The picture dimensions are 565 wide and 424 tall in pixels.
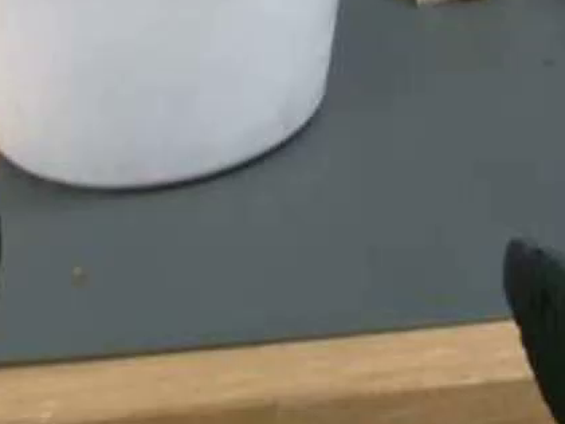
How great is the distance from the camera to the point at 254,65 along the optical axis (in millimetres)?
280

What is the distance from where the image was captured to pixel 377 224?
0.877ft

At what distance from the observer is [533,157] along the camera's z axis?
30.3cm

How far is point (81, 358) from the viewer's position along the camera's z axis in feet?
0.70

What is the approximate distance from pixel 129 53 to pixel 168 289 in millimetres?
72

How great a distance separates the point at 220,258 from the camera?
25.2cm

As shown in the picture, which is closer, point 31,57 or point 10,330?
point 10,330

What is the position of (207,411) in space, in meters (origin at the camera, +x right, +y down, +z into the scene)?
(-0.024, 0.047, 0.203)

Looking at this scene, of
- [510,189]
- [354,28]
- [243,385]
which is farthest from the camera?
[354,28]

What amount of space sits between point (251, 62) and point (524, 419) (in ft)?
0.48

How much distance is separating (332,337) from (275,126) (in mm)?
105

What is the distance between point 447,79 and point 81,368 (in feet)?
0.79

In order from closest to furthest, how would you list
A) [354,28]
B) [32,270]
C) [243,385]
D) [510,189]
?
[243,385], [32,270], [510,189], [354,28]

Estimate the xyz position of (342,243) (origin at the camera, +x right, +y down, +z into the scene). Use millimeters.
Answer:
(22, 9, 257)

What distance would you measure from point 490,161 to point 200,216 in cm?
12.9

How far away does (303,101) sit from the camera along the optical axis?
31.7cm

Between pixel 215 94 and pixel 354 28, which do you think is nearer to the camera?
pixel 215 94

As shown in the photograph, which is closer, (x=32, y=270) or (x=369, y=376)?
(x=369, y=376)

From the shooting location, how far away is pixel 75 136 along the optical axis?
273mm

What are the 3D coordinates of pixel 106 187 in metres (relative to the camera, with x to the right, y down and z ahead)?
(-0.079, -0.008, 0.285)

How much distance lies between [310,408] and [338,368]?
13mm

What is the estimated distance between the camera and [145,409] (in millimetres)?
201

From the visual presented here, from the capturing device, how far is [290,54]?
295 mm
